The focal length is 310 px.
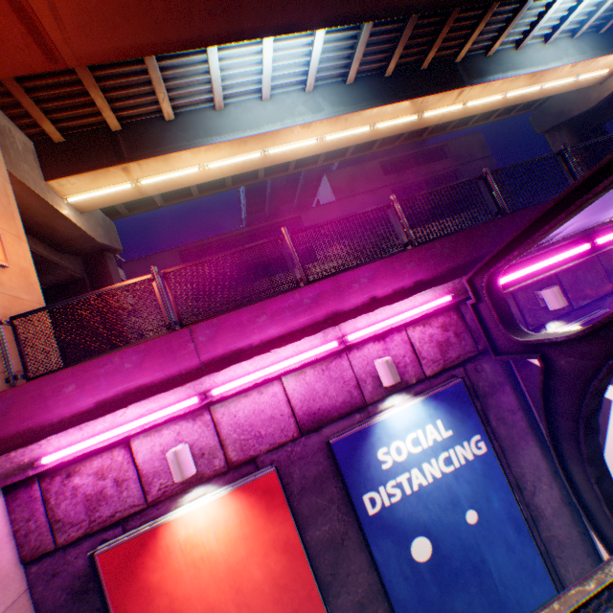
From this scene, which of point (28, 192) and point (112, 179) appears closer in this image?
point (28, 192)

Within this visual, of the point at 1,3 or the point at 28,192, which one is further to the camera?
the point at 28,192

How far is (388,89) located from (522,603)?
15570mm

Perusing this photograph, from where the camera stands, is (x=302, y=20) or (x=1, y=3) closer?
(x=1, y=3)

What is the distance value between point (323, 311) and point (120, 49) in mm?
7589

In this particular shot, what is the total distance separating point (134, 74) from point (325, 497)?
12092 mm

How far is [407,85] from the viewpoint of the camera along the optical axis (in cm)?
1268

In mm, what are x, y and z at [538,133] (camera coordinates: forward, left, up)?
(21406, -16222, 12074)

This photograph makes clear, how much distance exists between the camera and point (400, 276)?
5.82m

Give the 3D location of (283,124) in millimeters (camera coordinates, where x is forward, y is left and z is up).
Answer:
(11398, 837, 6786)

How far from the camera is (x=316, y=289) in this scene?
550 centimetres

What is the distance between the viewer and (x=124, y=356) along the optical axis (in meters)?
4.79

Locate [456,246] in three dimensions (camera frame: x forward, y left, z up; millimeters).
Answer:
(6141, -3003, 1199)

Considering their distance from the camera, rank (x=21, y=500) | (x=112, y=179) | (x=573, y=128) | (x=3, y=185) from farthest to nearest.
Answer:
(x=573, y=128) > (x=112, y=179) > (x=3, y=185) > (x=21, y=500)

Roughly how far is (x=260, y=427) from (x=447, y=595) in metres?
3.89

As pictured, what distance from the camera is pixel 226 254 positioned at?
596 cm

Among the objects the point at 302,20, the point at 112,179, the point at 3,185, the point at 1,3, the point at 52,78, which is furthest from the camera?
the point at 112,179

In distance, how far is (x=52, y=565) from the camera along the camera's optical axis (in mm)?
4148

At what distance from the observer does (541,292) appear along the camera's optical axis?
592 centimetres

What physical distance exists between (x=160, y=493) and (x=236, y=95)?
12386 millimetres

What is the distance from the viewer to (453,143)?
32688mm

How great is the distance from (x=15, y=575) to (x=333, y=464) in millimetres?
4397

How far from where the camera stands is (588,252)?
539cm
